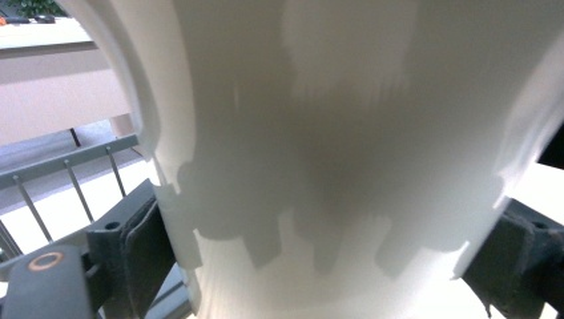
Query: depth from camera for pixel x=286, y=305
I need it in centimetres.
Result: About 6.8 centimetres.
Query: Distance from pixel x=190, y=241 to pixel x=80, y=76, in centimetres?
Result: About 158.3 centimetres.
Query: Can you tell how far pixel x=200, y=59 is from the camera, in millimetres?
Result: About 42 millimetres.
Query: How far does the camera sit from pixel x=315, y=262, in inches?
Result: About 2.4 inches.
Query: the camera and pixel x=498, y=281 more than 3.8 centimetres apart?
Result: Yes.
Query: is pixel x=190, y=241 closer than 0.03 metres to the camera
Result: No.
